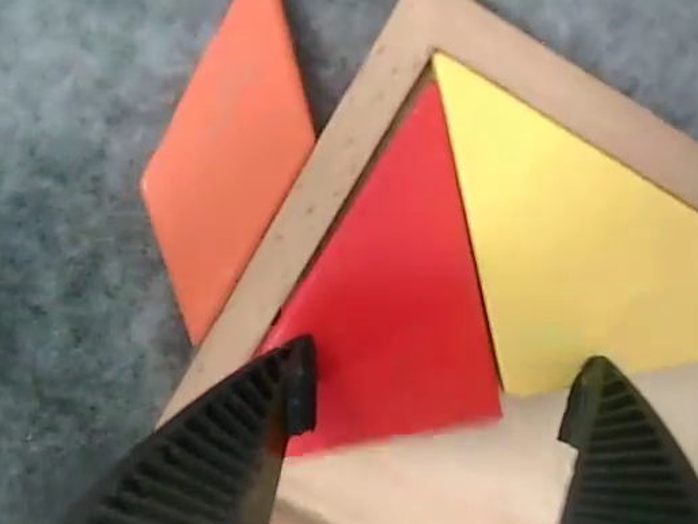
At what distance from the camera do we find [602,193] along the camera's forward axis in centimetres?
11.8

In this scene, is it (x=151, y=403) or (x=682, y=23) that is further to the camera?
(x=151, y=403)

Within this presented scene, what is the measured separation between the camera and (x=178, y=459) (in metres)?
0.09

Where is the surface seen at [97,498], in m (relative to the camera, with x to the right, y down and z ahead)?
(-0.033, 0.031, 0.082)

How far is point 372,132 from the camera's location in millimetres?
117

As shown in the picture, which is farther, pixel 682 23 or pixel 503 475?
pixel 503 475

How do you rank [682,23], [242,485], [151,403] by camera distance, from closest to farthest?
[242,485]
[682,23]
[151,403]

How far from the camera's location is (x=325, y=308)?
4.99 inches

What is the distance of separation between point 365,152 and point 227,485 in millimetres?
64

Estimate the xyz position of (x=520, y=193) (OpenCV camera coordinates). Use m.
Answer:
(0.033, -0.013, 0.119)

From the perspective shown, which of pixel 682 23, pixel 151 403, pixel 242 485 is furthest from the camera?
pixel 151 403

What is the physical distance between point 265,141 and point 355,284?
33 millimetres

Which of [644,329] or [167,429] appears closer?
[167,429]

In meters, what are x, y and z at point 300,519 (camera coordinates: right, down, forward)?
(-0.011, 0.060, 0.145)

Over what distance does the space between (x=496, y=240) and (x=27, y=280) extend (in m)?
0.10

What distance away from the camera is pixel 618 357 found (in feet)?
0.41

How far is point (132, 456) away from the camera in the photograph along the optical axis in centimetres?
9.0

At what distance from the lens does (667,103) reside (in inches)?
4.80

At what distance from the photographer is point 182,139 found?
0.12 meters

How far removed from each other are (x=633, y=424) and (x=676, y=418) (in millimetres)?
42

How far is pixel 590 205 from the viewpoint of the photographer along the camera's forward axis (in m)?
0.12

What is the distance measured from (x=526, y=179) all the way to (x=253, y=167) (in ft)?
0.17
